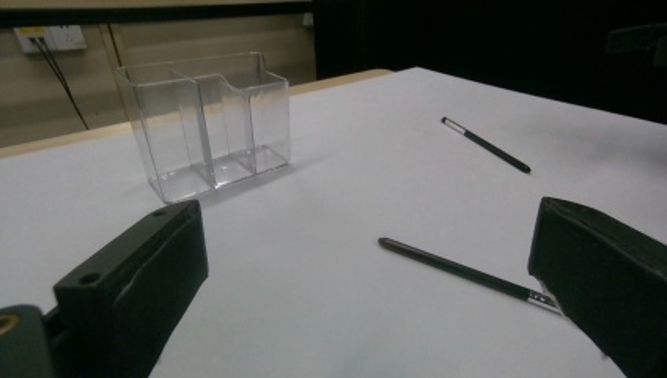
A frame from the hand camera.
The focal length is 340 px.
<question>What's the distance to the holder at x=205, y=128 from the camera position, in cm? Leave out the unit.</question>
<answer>27.3</answer>
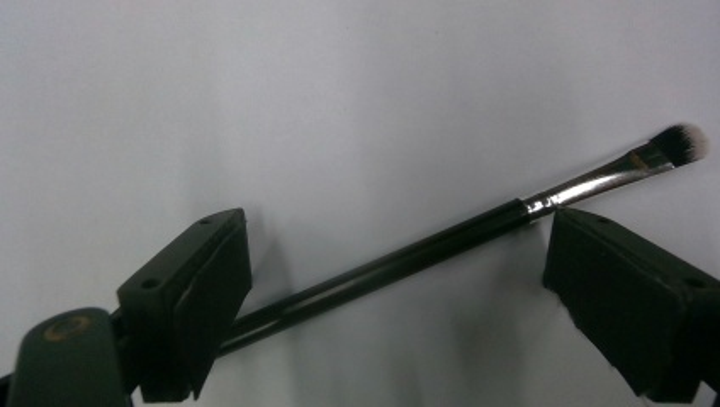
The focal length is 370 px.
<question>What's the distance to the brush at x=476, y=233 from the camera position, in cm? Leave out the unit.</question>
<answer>9.9</answer>
